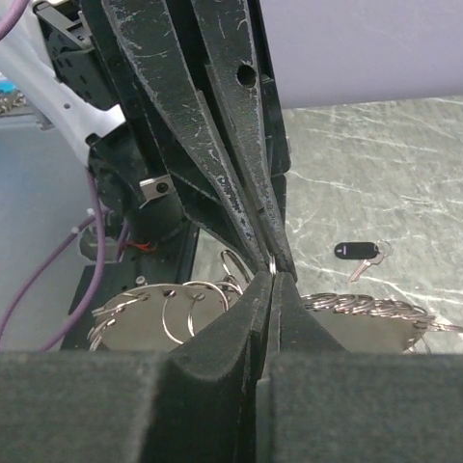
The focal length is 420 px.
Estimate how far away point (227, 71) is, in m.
0.16
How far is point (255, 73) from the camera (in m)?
0.17
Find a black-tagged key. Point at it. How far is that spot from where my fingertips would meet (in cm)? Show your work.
Where the fingertips would meet: pixel (274, 282), depth: about 14.9 cm
Black-tagged key: pixel (358, 250), depth: about 47.1 cm
Forward = object depth - fingertip depth = 47.1 - 14.9 = 32.2 cm
Right of the fingertips: about 8.2 cm
Down from the fingertips: about 0.5 cm
Distance = sqrt(forward^2 + right^2 + down^2) = sqrt(32.2^2 + 8.2^2 + 0.5^2) = 33.2 cm
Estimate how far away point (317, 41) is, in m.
0.64
